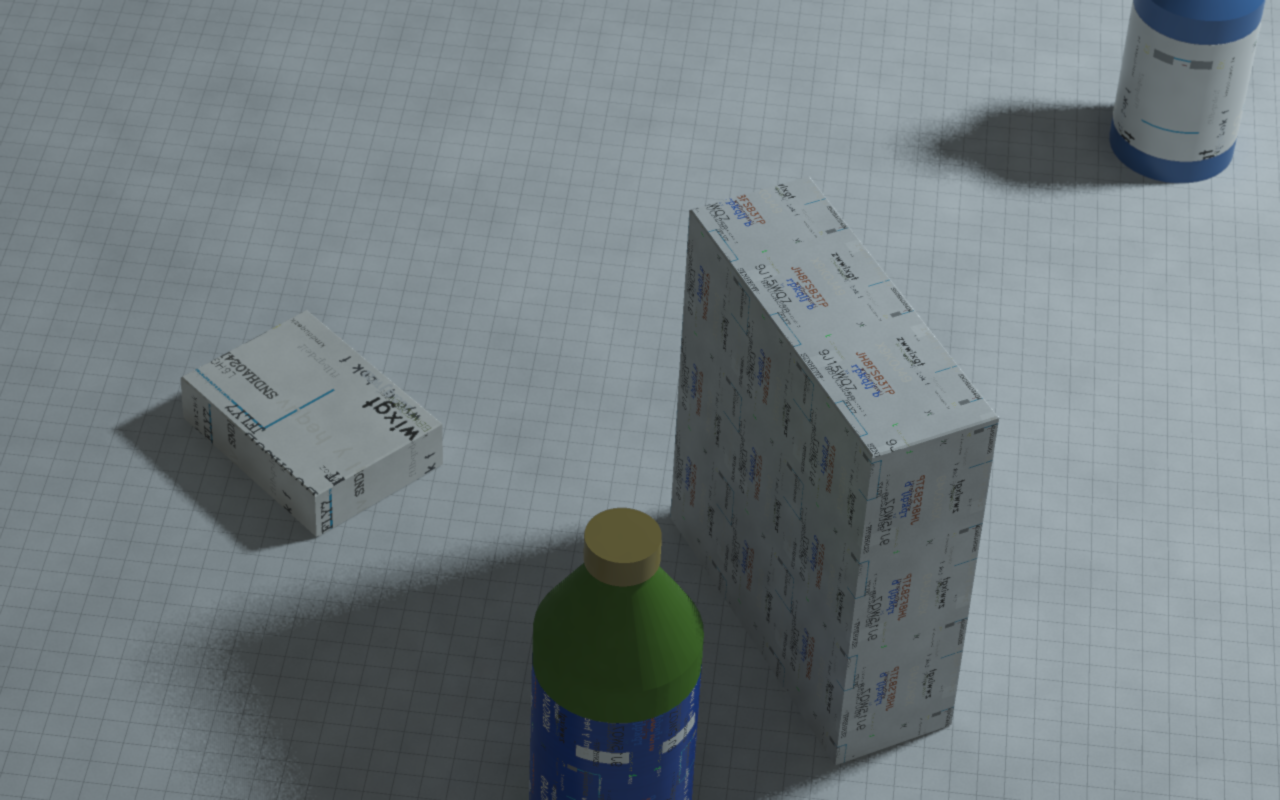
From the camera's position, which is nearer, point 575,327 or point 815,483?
point 815,483

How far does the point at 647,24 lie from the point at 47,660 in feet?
1.789

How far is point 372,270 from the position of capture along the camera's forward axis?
1646mm

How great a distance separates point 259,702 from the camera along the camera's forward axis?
1436mm

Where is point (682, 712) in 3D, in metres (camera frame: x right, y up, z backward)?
(0.017, -0.125, -1.311)

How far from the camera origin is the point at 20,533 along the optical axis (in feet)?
4.937

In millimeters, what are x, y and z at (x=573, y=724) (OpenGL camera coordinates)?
(-26, -129, -1303)

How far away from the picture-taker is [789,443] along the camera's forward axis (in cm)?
136.8

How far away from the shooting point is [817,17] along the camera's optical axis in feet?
5.946

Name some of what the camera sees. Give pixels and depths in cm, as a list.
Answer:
- box (828,466): 133.7 cm

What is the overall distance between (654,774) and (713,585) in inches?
7.39

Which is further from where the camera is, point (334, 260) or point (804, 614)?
point (334, 260)

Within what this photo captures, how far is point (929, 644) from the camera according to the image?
4.572 ft

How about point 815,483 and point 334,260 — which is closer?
point 815,483

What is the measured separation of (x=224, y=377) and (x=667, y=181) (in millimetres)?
283

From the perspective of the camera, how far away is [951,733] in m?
1.438

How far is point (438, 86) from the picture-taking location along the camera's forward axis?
5.759 ft

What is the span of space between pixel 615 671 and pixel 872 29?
624 millimetres
